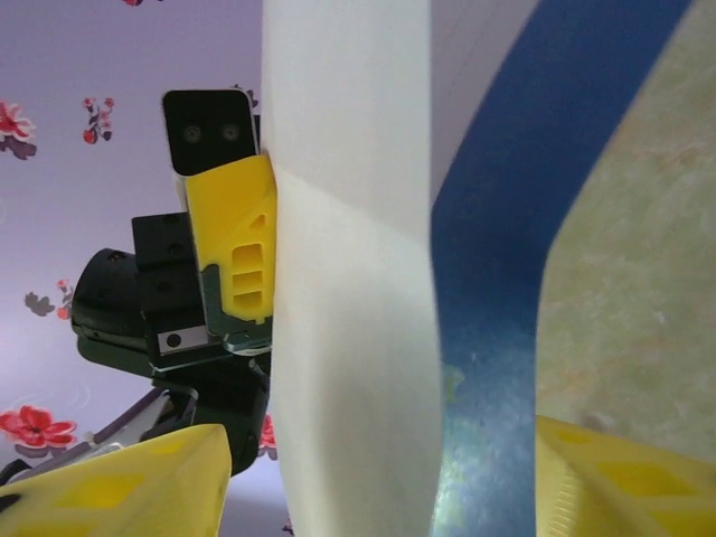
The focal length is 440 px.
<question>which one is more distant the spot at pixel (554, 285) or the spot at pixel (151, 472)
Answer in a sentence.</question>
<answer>That's the spot at pixel (554, 285).</answer>
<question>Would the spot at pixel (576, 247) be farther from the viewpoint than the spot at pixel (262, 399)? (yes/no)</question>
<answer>Yes</answer>
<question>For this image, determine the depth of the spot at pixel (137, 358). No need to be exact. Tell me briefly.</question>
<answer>Close to 10 in.</answer>
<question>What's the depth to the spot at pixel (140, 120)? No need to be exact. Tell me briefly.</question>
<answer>Close to 24 in.</answer>
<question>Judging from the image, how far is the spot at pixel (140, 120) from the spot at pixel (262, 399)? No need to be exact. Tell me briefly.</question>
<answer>Somewhere around 20 in.</answer>
